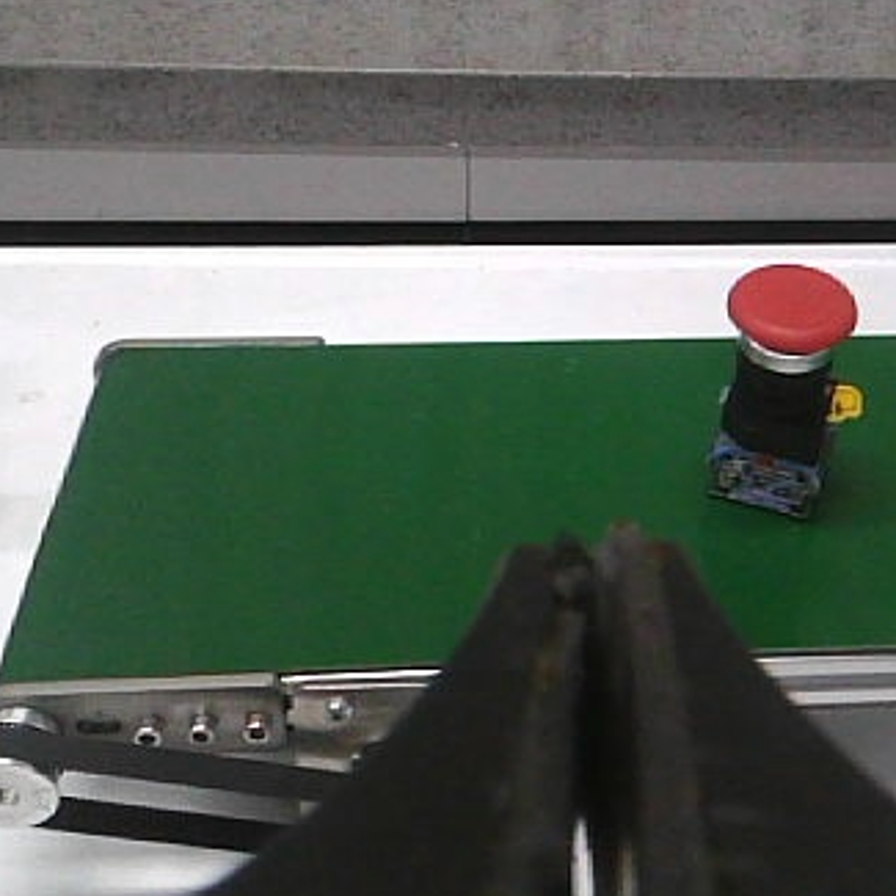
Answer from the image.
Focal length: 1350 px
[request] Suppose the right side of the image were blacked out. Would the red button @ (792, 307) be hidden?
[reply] Yes
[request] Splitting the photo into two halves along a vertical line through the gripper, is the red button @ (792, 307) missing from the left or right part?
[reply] Left
